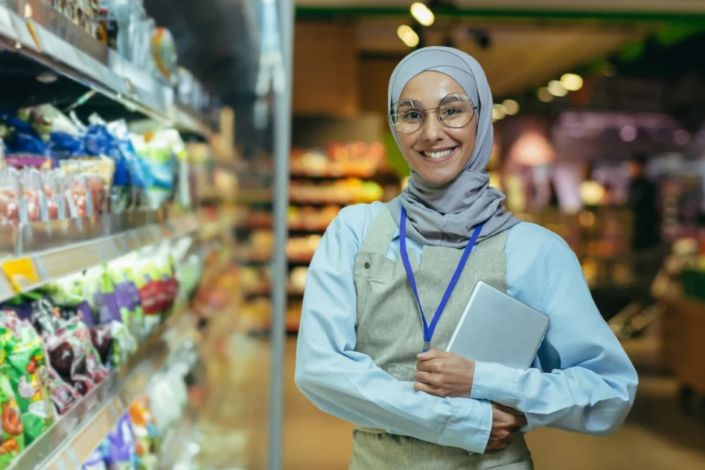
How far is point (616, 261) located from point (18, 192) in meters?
9.72

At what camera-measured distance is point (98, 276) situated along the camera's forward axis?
213cm

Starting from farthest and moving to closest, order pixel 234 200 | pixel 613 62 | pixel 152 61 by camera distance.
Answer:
pixel 613 62
pixel 234 200
pixel 152 61

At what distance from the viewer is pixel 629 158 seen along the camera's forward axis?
14947 mm

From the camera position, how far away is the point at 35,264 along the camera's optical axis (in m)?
1.34

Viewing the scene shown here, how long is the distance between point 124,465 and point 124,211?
0.68 metres

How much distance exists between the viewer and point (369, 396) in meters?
1.32

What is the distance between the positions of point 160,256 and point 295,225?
6.85 meters

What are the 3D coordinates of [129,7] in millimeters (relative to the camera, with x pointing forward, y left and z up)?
(1995, 554, 565)

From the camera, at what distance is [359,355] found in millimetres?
1377

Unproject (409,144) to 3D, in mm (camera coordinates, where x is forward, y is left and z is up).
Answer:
(1482, -104, 167)

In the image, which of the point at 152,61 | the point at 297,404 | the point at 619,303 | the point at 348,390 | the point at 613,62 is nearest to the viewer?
the point at 348,390

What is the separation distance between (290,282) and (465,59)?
8121 mm

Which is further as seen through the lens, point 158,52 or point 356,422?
point 158,52

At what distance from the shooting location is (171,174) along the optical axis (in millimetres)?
2610

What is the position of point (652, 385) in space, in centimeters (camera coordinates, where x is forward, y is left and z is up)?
(720, -268, -134)

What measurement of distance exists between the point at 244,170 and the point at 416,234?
4115 mm

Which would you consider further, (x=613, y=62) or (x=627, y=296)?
(x=613, y=62)

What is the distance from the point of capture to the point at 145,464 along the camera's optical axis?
2344mm

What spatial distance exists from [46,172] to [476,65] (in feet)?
2.76

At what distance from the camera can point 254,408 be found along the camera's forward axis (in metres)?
4.61

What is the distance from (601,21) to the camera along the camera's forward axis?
906 cm

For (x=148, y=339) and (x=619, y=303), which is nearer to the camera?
(x=148, y=339)
